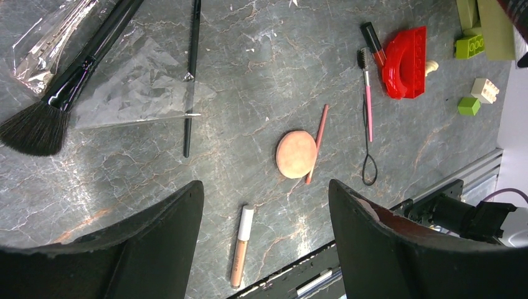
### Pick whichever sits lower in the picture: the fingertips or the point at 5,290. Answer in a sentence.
In the picture, the point at 5,290 appears lower than the fingertips.

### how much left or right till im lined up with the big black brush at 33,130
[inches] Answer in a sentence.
The lateral offset of the big black brush at 33,130 from the gripper fingertips is 6.4 inches left.

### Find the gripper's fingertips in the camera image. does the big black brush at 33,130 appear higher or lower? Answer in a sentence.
In the camera image, the big black brush at 33,130 appears higher than the gripper's fingertips.

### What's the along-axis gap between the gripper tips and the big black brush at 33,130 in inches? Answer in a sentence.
The remaining forward travel before the fingers are even with the big black brush at 33,130 is 2.0 inches.

